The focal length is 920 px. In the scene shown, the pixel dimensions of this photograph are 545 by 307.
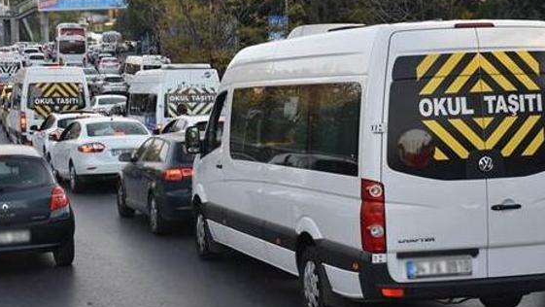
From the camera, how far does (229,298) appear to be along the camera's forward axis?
8.97 m

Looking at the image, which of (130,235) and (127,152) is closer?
(130,235)

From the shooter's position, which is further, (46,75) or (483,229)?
(46,75)

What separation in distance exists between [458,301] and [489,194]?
5.02 ft

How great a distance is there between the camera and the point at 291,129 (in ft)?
27.2

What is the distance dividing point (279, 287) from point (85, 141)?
944 centimetres

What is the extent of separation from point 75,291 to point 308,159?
10.4 feet

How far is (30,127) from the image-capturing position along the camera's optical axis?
27.1 meters

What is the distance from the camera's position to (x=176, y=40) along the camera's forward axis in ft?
125

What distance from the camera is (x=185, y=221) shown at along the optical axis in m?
12.6

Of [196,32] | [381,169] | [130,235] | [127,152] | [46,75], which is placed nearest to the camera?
[381,169]

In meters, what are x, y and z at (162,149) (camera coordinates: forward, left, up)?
(13.15, 1.57, 0.06)

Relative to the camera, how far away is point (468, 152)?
6.82 meters

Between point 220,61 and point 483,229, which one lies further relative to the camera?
point 220,61

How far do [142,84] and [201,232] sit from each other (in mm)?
14499

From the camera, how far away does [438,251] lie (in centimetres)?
678

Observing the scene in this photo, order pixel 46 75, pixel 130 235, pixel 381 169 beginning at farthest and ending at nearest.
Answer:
pixel 46 75, pixel 130 235, pixel 381 169

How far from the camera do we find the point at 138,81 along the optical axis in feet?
83.8

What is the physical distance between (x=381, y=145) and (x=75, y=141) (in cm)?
1246

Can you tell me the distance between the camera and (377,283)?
6.73 metres

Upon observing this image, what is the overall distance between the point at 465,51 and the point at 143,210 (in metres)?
7.61

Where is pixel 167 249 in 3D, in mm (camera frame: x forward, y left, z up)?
(11865, 1353, -1234)

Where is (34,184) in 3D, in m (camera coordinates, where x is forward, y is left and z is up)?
(10.61, 2.74, -0.35)
